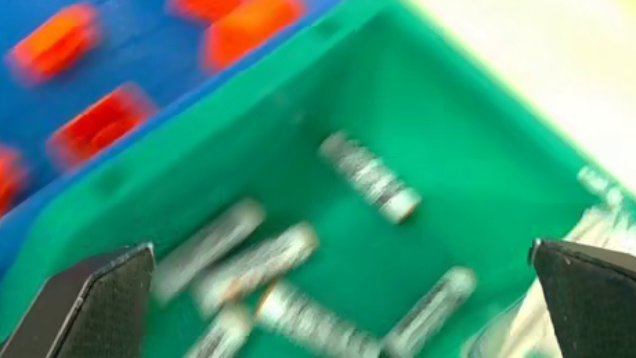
Is the breadth of the silver battery at <422, 322> smaller than 30 mm?
yep
From the camera, how far is the silver battery at <422, 322>? Give it in mm. No need to be exact.
228
